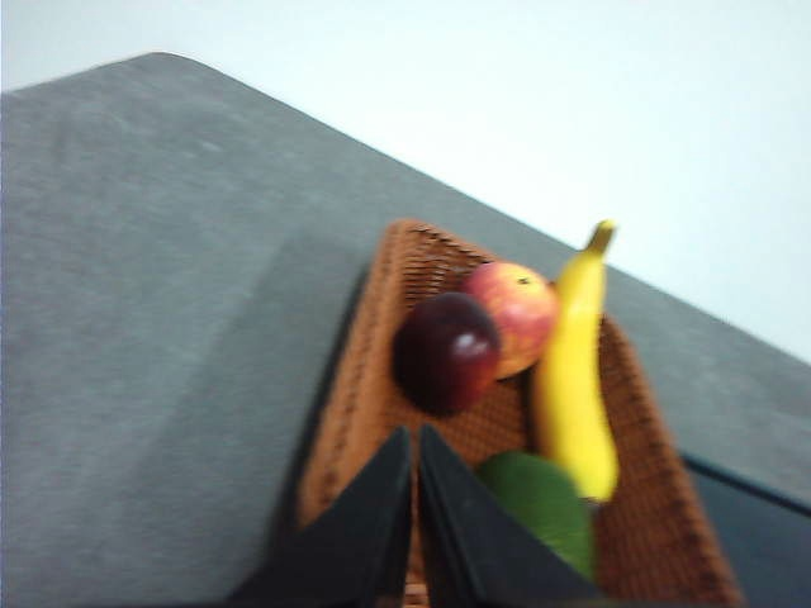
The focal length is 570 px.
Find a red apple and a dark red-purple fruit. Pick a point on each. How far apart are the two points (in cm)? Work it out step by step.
Red apple: at (515, 314), depth ≈ 35.4 cm
Dark red-purple fruit: at (445, 351), depth ≈ 30.8 cm
Difference across the image ≈ 4.9 cm
Depth difference = 35.4 − 30.8 = 4.6 cm
Distance = √(difference across the image² + depth difference²) = √(4.9² + 4.6²) = 6.7 cm
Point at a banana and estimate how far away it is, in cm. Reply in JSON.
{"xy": [575, 367], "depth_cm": 36.6}
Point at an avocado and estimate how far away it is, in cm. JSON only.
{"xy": [549, 506], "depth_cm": 23.9}
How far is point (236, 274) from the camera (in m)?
0.364
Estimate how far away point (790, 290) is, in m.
0.774
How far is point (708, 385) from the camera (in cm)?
59.4
